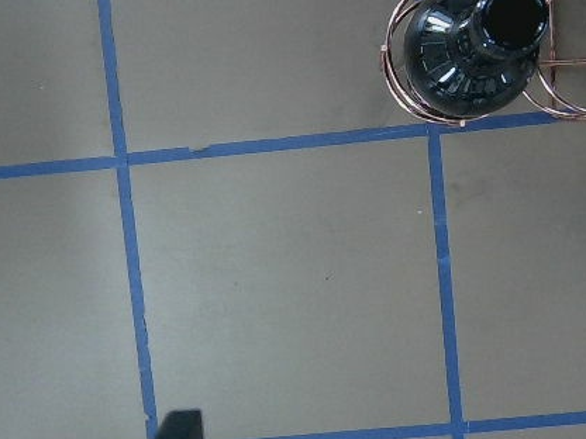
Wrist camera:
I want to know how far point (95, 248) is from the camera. Maybe 53.5cm.
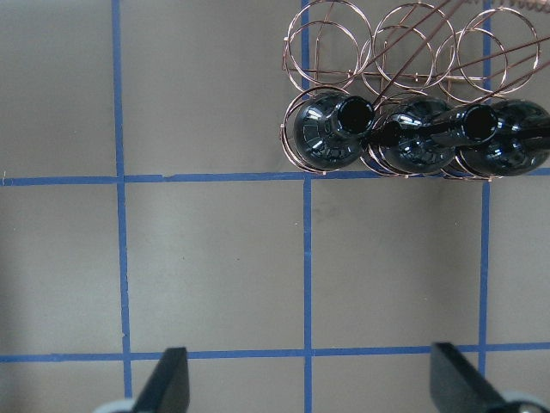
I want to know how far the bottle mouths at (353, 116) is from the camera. Maybe 26.6cm.
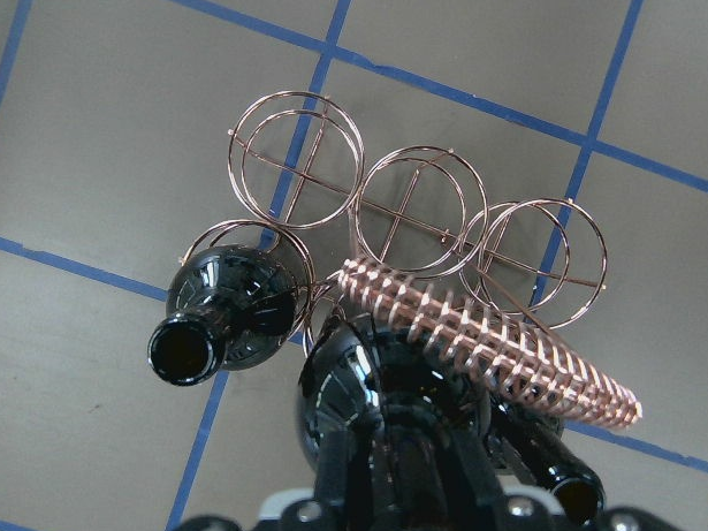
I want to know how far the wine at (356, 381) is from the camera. Maybe 18.5cm.
